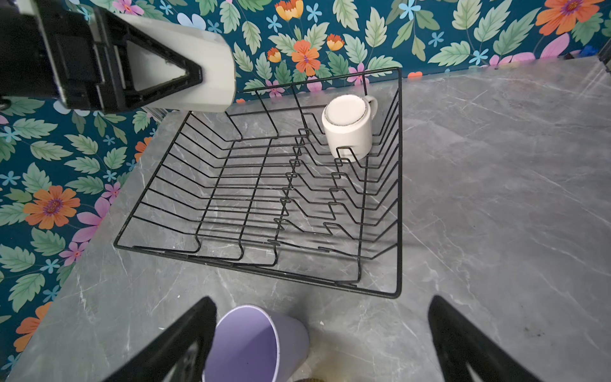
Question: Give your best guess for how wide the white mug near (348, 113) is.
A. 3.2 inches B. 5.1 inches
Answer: A.

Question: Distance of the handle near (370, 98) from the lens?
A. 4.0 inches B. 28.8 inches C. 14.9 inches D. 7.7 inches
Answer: C.

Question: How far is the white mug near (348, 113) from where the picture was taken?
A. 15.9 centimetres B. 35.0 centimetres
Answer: B.

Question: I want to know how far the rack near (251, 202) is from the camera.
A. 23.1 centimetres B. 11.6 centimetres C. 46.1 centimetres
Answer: C.

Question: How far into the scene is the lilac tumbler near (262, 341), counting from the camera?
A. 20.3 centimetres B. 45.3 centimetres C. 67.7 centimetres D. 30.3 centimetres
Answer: D.

